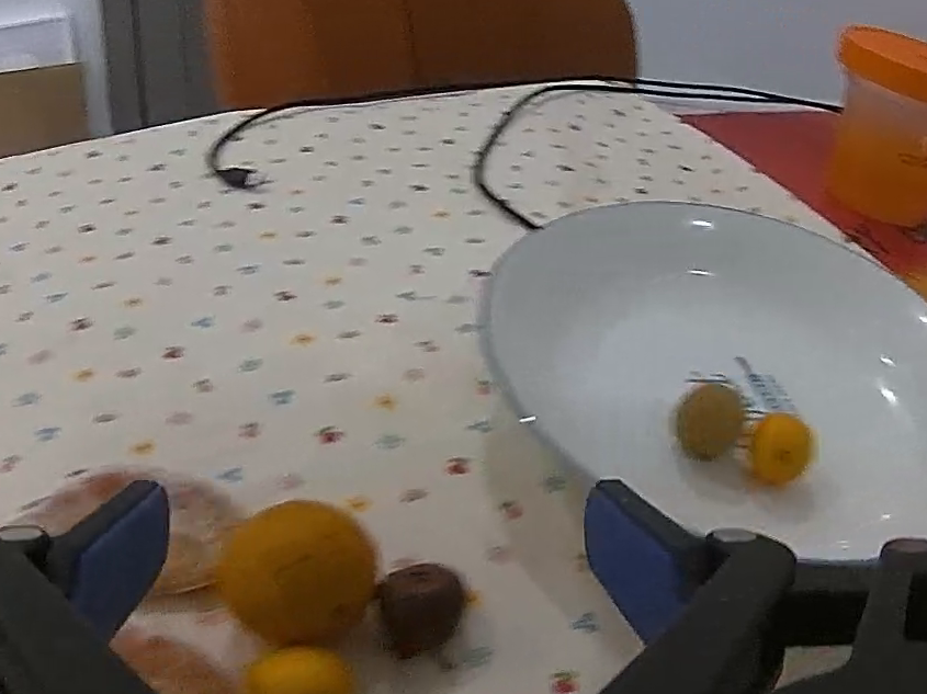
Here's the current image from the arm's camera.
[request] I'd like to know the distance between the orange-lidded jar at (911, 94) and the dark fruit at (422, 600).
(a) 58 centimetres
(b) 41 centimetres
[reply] (b)
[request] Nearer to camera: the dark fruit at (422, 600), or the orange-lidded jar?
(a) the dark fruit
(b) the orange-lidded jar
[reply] (a)
